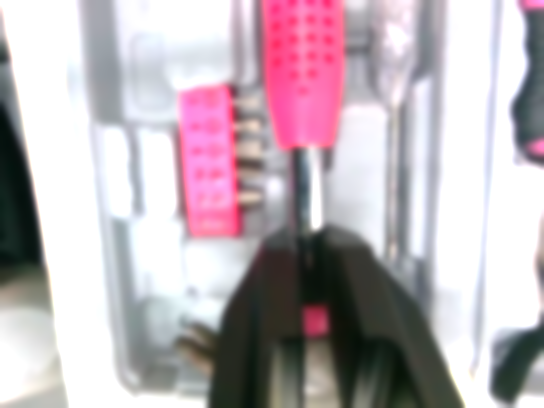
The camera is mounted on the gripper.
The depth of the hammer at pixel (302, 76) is 3.5 inches.
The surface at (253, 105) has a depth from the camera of 4.2 inches.
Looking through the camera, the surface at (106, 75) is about 4.3 inches away.
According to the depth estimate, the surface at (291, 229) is 4.0 inches from the camera.
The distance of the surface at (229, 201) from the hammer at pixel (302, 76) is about 1.7 inches.
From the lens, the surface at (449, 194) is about 3.9 inches away.
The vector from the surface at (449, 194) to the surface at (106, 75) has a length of 4.6 inches.
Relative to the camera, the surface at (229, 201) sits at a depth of 4.3 inches.
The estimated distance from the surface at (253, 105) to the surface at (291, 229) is 1.6 inches.
